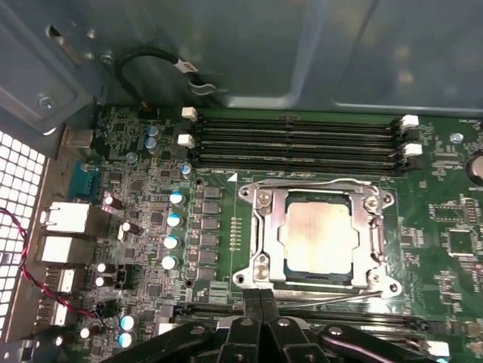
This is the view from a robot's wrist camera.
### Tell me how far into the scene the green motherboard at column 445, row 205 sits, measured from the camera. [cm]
Roughly 19.6cm

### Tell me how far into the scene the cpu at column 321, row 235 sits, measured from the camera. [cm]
Roughly 18.5cm

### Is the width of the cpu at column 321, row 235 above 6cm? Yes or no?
No

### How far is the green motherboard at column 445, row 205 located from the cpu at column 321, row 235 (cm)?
Roughly 8.8cm

